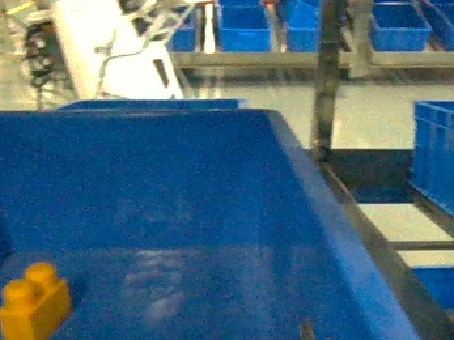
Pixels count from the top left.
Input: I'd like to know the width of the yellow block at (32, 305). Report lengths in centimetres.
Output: 7 cm
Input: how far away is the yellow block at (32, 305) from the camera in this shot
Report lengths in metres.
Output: 0.46 m
